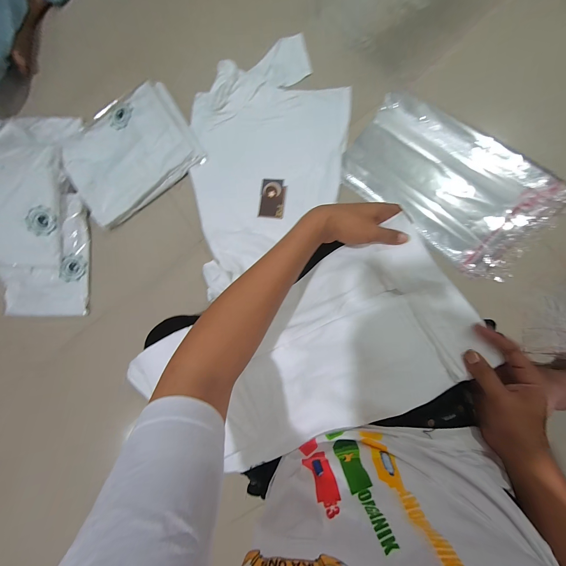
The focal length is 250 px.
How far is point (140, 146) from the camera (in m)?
0.640
